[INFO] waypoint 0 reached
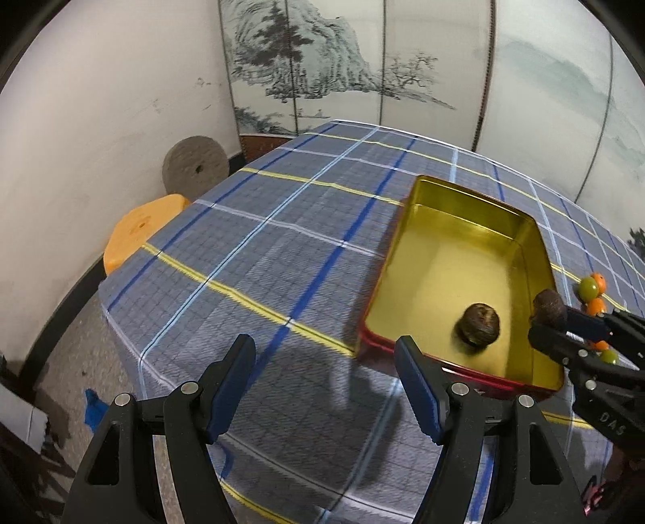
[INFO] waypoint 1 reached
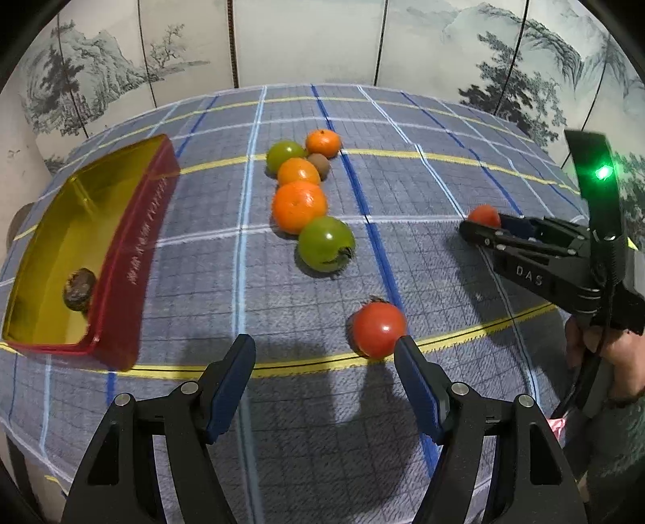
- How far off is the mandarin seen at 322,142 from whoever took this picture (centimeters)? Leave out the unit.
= 22.9
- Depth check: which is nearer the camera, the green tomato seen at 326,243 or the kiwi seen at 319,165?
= green tomato
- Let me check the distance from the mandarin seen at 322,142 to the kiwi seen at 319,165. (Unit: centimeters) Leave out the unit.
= 4.0
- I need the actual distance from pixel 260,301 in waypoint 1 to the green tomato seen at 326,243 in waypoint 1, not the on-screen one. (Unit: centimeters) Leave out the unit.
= 5.7
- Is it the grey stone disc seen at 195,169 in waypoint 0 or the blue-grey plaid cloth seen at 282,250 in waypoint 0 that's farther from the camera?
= grey stone disc
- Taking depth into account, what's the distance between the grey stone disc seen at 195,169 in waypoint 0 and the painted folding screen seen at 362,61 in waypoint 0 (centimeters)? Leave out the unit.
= 112.5
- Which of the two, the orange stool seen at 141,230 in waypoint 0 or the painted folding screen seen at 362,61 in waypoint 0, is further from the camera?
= painted folding screen
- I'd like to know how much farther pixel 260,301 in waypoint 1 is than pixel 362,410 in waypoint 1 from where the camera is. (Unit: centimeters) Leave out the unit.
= 3.5
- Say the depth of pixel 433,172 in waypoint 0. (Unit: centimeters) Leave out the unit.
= 38.9
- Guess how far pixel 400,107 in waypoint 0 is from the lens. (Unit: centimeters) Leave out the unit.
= 87.9
